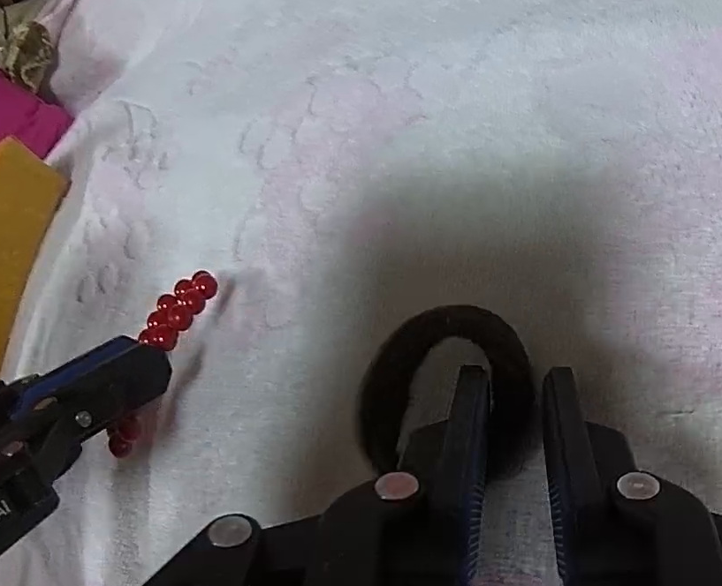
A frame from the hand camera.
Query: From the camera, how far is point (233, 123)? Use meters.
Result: roughly 0.270 m
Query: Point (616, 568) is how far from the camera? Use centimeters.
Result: roughly 6.3 cm
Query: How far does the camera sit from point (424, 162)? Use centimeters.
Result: roughly 18.3 cm
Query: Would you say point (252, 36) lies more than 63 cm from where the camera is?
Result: no
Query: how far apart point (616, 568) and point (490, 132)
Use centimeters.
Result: roughly 14.5 cm
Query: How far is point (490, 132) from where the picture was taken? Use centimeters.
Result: roughly 17.3 cm
